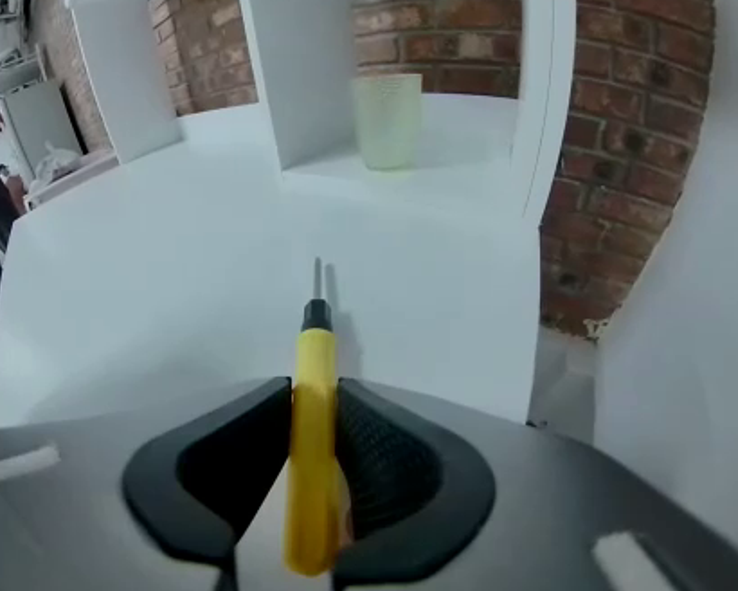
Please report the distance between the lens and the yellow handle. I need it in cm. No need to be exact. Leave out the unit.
11
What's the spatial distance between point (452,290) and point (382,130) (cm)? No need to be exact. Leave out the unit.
19
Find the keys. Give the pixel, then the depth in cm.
not in this picture
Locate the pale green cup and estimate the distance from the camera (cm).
(387,119), 24 centimetres
